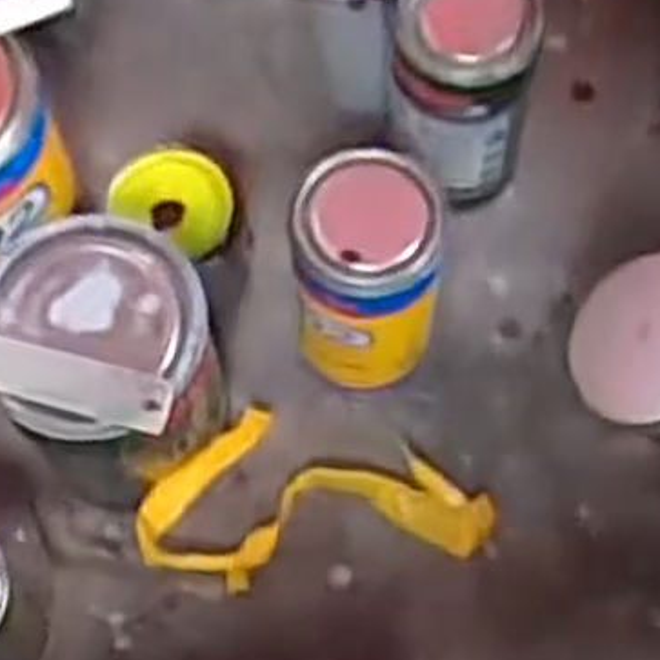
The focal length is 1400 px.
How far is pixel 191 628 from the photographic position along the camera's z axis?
69.5 centimetres

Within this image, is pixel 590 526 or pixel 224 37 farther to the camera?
pixel 224 37

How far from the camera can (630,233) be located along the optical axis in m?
0.790

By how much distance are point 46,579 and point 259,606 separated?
0.115 metres

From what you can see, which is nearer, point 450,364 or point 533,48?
point 533,48

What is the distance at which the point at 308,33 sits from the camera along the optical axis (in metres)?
0.760

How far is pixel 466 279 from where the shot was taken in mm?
756

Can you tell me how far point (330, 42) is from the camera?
762mm

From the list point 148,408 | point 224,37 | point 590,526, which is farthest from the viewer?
point 224,37

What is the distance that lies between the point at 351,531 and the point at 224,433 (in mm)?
82

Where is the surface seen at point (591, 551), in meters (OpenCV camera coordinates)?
(0.130, 0.110, 0.691)

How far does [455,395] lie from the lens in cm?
73.5

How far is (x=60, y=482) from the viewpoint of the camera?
28.10 inches

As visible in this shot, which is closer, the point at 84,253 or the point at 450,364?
the point at 84,253

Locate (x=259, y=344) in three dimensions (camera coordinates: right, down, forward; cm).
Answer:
(-3.7, 0.8, 72.5)

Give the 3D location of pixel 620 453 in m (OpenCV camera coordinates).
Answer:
(0.146, 0.063, 0.705)

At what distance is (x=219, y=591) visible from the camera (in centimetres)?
70.0

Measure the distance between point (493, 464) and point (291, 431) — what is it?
0.106 m

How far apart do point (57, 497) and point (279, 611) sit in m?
0.130

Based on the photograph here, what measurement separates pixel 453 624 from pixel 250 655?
0.103 m

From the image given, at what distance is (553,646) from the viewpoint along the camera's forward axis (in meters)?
0.685

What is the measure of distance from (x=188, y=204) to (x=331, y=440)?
14.1cm

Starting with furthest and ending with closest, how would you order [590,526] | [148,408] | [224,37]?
[224,37], [590,526], [148,408]
